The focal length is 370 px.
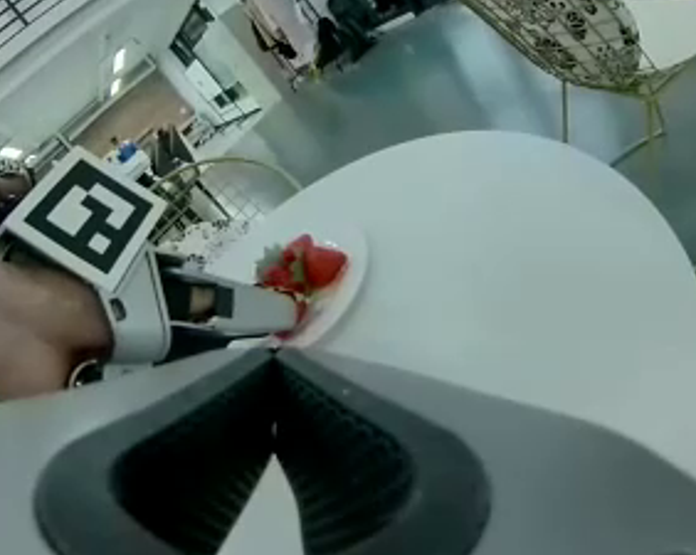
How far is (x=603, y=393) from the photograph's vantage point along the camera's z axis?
18.0 cm

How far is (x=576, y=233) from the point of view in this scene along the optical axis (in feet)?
0.81

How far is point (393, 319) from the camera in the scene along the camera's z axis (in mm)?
290

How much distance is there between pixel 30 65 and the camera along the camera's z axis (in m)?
2.82

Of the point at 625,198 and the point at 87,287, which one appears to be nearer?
the point at 87,287

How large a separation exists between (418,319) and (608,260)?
0.13 m

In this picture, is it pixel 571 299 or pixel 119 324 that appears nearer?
pixel 119 324

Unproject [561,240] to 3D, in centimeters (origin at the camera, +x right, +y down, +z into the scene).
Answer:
(14.9, -2.0, 25.1)

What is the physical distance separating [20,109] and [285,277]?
5.03 m

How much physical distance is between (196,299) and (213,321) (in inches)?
0.64

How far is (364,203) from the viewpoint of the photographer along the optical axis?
0.42m

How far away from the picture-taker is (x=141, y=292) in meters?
0.16

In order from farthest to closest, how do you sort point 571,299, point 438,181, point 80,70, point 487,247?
point 80,70, point 438,181, point 487,247, point 571,299

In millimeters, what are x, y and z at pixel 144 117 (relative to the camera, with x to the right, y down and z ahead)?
(-2712, -2063, 4172)

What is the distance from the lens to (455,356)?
0.796ft

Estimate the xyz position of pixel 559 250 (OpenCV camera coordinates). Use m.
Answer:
(0.144, -0.013, 0.248)

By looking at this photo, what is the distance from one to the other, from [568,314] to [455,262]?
0.10 meters

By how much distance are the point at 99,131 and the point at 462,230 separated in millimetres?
5205

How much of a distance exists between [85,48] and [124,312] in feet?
16.93

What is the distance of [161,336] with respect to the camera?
16.7 cm

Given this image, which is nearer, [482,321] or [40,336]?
[40,336]

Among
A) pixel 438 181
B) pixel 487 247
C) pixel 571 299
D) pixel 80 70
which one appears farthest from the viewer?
pixel 80 70

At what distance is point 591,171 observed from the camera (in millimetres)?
271
